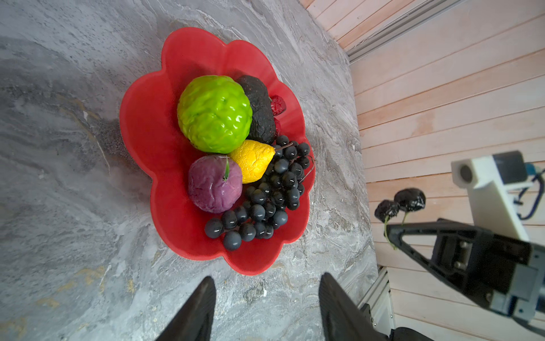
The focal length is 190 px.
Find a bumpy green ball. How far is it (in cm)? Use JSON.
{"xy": [214, 109], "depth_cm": 17.1}
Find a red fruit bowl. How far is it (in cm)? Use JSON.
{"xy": [196, 54], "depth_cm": 19.9}
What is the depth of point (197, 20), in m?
0.252
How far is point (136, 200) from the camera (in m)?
0.179
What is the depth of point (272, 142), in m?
0.270
